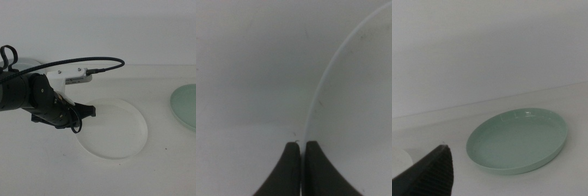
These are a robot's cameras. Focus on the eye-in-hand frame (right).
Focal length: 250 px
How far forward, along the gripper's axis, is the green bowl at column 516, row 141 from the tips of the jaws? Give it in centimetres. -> 29.8 cm
